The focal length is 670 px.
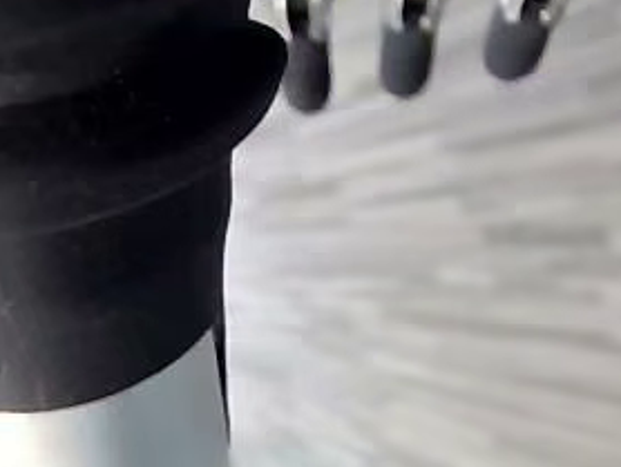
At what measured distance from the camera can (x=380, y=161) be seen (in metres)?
0.99

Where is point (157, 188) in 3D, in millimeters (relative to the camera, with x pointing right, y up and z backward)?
(-13, 4, -60)

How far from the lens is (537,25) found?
0.16 meters

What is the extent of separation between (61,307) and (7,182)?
0.044 ft

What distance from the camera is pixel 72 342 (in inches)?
2.52

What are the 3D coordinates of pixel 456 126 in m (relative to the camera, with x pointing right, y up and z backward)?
(0.185, 0.135, -0.824)

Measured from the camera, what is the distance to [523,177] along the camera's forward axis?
0.77 metres

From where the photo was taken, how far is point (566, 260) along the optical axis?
2.515 ft

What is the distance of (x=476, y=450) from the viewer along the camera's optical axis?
1.07m

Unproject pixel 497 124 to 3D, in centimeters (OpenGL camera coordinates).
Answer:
(22.0, 12.9, -76.8)

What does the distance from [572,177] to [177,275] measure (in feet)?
2.34

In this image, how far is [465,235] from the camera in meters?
0.89

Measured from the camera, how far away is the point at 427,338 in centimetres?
106.3

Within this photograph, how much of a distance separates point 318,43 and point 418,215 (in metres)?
0.82

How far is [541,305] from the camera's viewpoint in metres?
0.83
